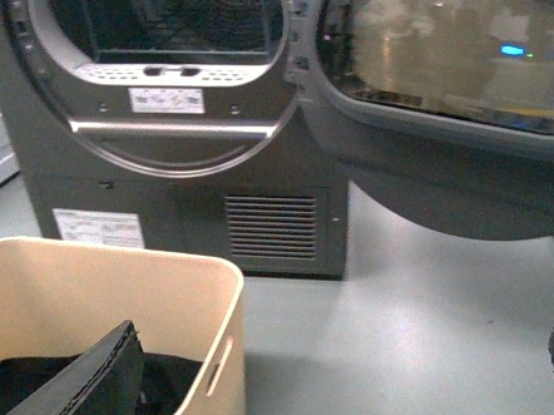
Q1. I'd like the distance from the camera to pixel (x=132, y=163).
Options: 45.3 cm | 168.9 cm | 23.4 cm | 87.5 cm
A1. 87.5 cm

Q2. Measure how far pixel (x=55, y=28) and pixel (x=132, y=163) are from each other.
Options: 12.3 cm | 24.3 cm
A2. 24.3 cm

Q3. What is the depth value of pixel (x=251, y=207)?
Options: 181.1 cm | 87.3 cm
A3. 87.3 cm

